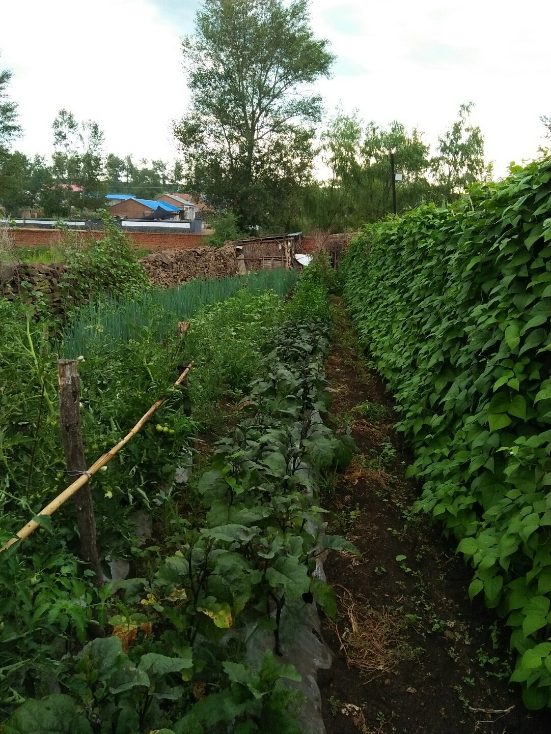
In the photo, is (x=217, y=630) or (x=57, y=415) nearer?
(x=217, y=630)

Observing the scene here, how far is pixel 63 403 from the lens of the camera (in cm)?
181

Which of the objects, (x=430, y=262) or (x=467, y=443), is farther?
(x=430, y=262)

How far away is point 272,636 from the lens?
82.7 inches

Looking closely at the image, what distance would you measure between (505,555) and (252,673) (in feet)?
3.95

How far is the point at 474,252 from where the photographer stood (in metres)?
3.29

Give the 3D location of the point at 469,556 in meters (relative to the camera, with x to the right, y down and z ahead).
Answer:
(1.03, 1.00, 2.49)

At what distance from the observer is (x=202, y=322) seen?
17.0 ft

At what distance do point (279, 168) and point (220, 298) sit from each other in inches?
907

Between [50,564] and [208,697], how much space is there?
678 mm

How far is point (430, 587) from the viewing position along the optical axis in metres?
2.74

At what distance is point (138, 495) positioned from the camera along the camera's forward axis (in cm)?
279

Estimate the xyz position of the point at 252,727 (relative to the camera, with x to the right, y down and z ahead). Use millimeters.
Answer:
(-73, 1134, 1479)

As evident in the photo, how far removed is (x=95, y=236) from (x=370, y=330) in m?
5.79

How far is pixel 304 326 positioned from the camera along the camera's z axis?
669cm

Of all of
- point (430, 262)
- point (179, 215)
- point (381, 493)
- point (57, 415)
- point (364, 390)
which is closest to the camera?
point (57, 415)

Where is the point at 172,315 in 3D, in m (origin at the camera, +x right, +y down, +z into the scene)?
(-1.11, -0.55, 5.07)

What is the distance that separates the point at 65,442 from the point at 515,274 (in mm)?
2384

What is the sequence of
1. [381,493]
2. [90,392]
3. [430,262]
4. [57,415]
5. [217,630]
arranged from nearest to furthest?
[217,630] → [57,415] → [90,392] → [381,493] → [430,262]

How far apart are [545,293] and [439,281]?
2.03 m

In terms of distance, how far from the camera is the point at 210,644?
189cm

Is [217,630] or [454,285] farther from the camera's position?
[454,285]

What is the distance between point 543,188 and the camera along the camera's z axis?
8.16ft
